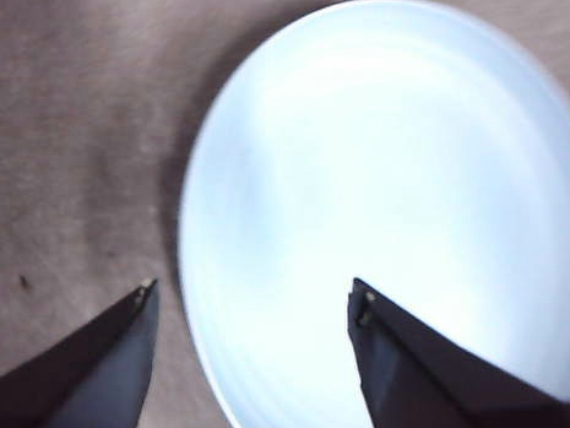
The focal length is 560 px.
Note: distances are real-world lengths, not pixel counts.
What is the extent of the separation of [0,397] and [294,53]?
0.169 metres

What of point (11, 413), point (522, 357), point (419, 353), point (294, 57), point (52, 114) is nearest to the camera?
point (11, 413)

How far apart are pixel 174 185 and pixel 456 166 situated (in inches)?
5.06

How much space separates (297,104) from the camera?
0.225 meters

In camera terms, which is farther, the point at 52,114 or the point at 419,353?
the point at 52,114

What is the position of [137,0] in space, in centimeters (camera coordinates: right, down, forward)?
(-5.7, -8.3, 21.1)

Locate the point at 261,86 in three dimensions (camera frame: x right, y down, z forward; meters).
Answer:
(-0.009, -0.049, 0.212)

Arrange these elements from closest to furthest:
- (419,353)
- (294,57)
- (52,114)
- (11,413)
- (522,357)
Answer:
1. (11,413)
2. (419,353)
3. (52,114)
4. (294,57)
5. (522,357)

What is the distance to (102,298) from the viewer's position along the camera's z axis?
0.194 metres

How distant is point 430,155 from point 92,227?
0.484 feet

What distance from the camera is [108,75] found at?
7.99 inches

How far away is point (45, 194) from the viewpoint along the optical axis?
19.0 cm

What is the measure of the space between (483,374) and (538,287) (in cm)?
18.8

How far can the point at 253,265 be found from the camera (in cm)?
21.3

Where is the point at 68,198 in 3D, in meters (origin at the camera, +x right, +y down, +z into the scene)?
(-0.077, -0.006, 0.193)

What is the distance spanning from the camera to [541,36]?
29.4 cm

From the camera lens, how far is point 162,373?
20.0 centimetres

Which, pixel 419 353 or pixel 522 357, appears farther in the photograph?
pixel 522 357

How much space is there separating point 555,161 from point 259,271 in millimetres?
150

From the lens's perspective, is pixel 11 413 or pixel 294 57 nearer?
pixel 11 413

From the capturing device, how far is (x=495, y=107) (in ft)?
0.855

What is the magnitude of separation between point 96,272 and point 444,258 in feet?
0.479

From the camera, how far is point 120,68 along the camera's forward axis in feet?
0.673
